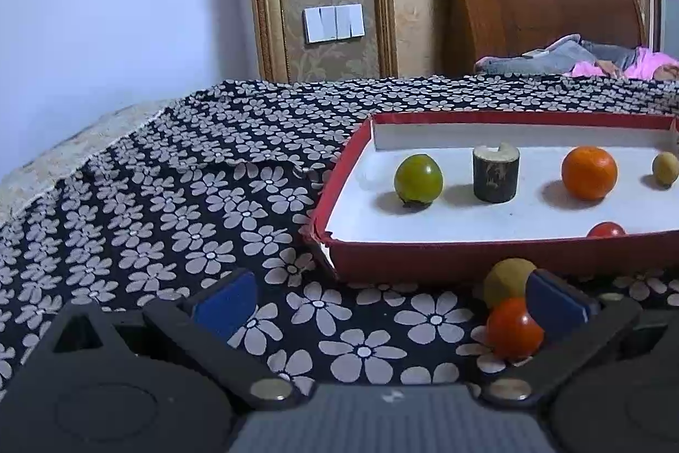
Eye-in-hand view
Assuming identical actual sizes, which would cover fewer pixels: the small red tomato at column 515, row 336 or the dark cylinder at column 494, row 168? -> the dark cylinder
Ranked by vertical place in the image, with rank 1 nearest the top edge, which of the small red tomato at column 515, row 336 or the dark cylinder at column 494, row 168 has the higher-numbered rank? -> the small red tomato
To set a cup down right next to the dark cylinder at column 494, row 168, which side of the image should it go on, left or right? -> right
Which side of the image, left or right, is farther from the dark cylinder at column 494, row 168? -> left
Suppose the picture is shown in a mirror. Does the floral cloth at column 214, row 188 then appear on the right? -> yes
